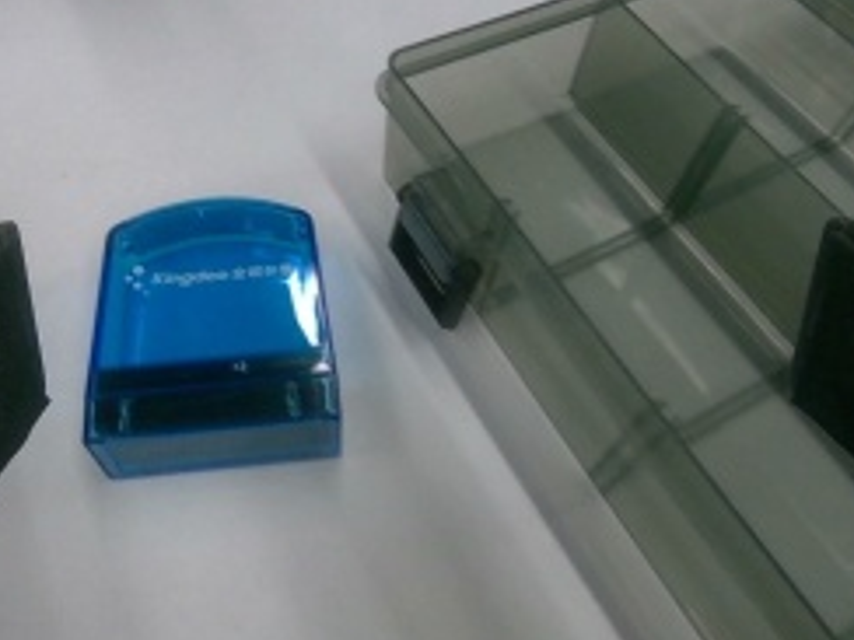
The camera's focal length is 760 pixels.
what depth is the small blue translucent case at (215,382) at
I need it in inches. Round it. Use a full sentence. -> In camera coordinates, the small blue translucent case at (215,382) has a depth of 6 inches.
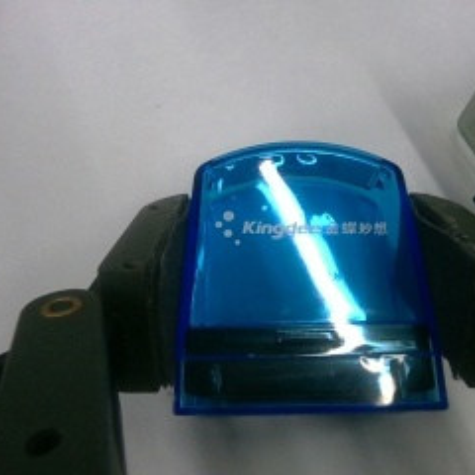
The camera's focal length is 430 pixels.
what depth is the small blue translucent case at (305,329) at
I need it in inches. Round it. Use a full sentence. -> In camera coordinates, the small blue translucent case at (305,329) has a depth of 3 inches.
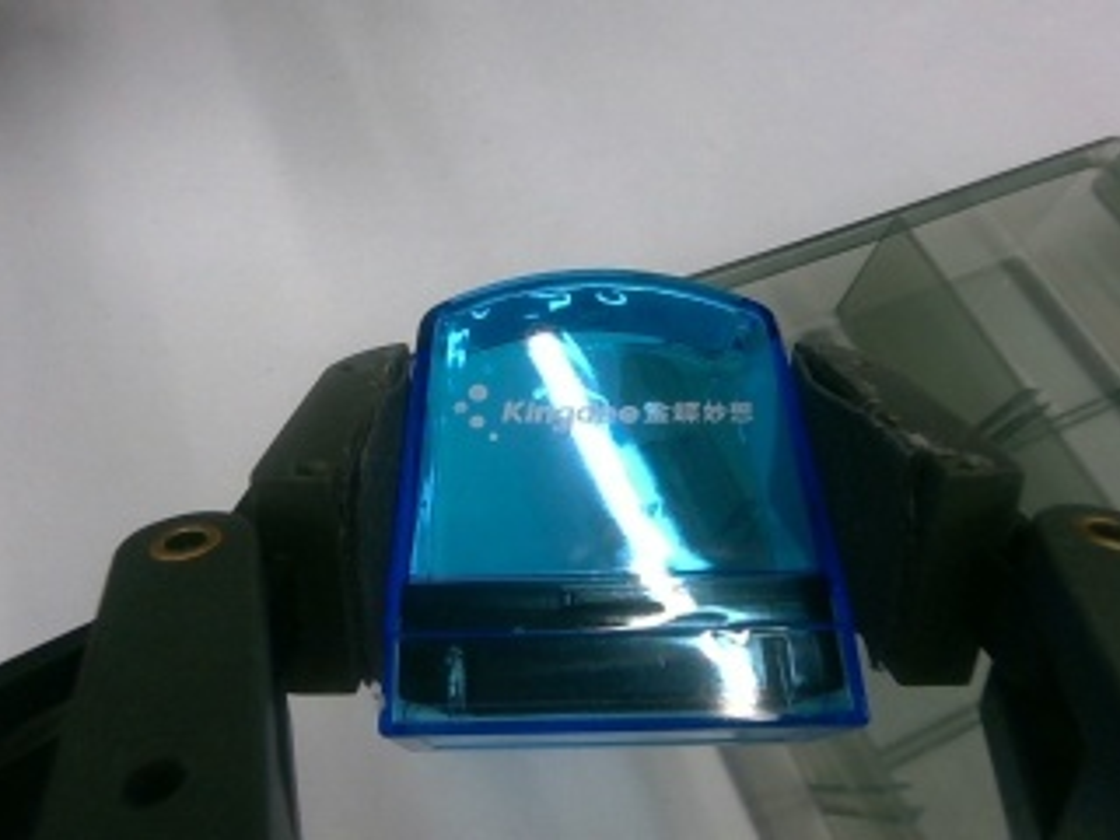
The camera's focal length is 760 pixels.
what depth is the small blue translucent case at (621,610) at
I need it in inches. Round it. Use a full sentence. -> In camera coordinates, the small blue translucent case at (621,610) has a depth of 3 inches.
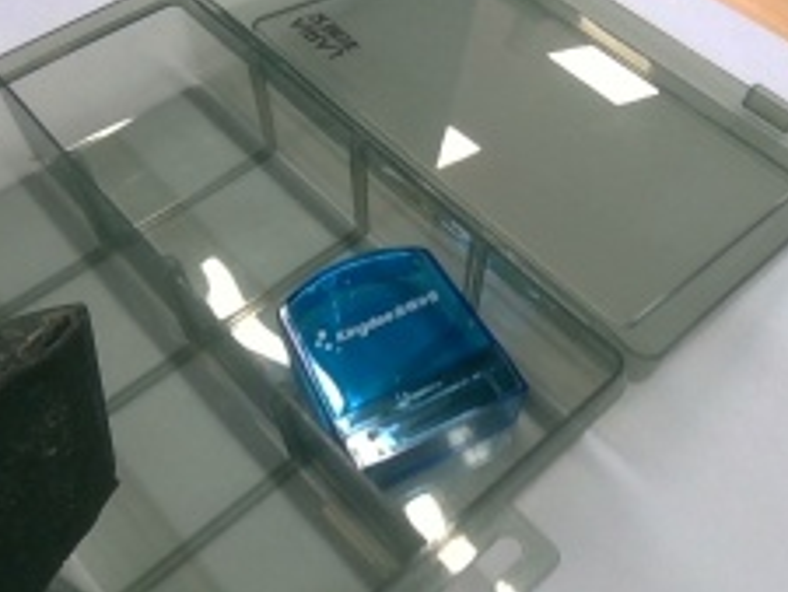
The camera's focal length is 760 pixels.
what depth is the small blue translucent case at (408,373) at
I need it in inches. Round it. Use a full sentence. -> In camera coordinates, the small blue translucent case at (408,373) has a depth of 8 inches.
